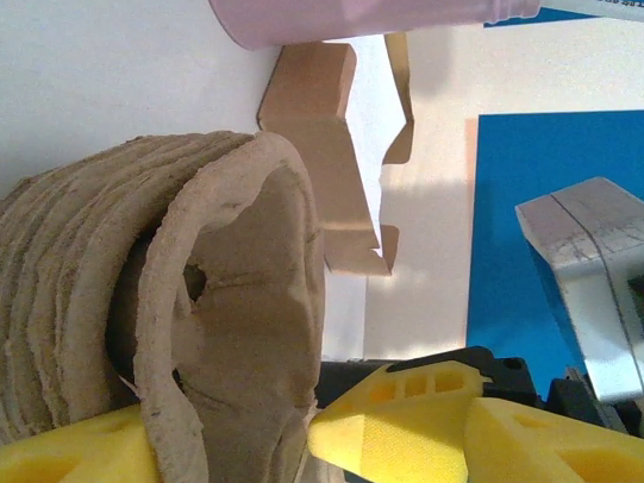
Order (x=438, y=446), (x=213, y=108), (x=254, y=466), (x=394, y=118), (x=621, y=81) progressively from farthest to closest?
(x=621, y=81)
(x=394, y=118)
(x=213, y=108)
(x=438, y=446)
(x=254, y=466)

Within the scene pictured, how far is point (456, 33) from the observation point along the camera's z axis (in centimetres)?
61.6

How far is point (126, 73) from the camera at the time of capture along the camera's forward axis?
18.5 cm

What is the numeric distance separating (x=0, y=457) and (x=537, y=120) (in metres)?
0.64

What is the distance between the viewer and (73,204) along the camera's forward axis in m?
0.10

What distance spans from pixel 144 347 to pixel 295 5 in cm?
21.2

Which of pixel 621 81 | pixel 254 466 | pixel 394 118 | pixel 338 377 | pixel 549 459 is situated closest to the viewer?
pixel 549 459

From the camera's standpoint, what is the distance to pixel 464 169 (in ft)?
2.03

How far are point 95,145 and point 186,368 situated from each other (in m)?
0.09

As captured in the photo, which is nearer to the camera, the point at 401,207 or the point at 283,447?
the point at 283,447

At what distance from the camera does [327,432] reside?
0.16 metres

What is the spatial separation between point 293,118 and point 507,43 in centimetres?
43.9

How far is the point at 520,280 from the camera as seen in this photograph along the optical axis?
599 mm

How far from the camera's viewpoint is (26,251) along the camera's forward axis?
0.312 feet

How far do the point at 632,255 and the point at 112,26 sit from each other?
184 mm

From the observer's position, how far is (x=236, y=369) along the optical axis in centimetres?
15.6

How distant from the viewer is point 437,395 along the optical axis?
15.3 cm

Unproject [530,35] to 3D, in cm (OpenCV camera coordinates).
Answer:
(26.0, -25.8, 59.0)

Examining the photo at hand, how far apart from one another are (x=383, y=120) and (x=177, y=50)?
31.0 cm

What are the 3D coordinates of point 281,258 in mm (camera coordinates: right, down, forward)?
(-13, 6, 153)

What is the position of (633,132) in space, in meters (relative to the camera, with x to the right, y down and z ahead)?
(0.369, -0.129, 0.558)

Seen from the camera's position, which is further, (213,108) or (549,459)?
(213,108)

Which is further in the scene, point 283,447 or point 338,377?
point 338,377
